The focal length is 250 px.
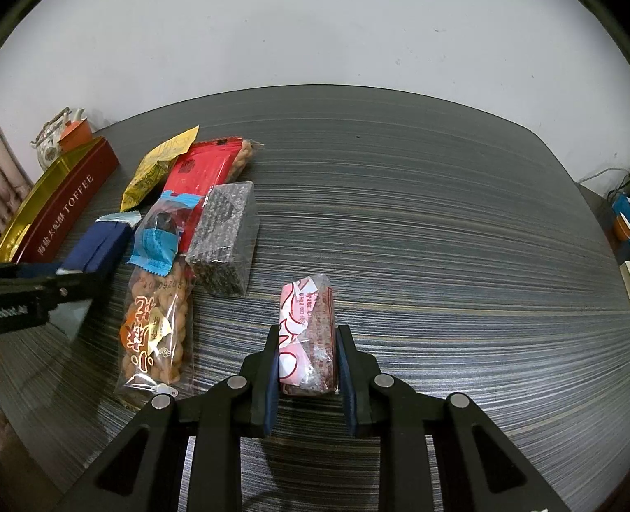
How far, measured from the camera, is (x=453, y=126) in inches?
10.75

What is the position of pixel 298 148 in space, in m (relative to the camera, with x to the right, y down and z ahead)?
(-0.015, -0.103, 0.229)

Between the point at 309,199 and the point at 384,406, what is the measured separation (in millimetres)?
149

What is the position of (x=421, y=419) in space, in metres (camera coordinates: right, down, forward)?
(0.030, 0.045, 0.056)

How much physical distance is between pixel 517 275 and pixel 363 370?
0.146 metres

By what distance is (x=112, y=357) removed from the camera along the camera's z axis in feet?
0.378

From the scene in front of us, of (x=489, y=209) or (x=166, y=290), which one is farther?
(x=489, y=209)

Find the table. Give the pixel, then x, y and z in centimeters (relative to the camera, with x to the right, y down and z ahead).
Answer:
[433, 195], at (9.7, -5.0, 18.7)

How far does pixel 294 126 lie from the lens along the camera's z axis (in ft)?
0.853

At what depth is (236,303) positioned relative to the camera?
13.8 cm

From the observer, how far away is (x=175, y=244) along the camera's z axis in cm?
13.2

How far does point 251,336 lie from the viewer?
0.416ft

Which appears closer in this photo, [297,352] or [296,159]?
[297,352]

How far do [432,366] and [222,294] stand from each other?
0.399 feet

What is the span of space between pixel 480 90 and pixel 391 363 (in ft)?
1.512

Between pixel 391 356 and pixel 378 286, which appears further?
pixel 378 286

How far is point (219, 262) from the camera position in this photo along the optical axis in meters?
0.116

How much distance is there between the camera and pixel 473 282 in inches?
5.51
